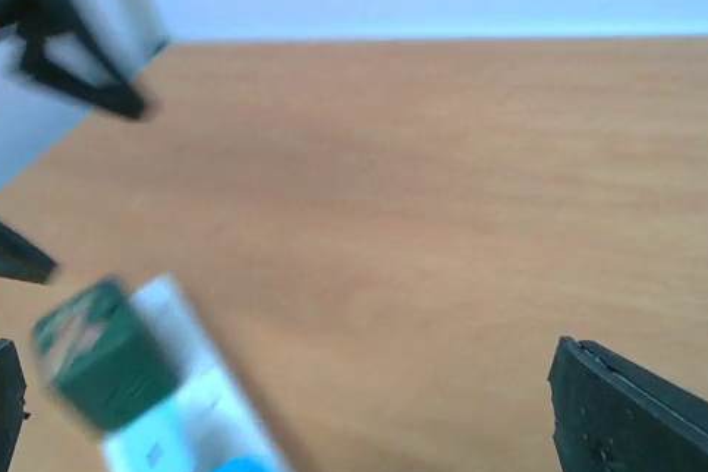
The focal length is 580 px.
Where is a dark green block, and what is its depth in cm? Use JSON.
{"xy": [103, 362], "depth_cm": 29.2}
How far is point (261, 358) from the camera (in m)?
0.367
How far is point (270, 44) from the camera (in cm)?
74.2
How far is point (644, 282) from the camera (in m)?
0.333
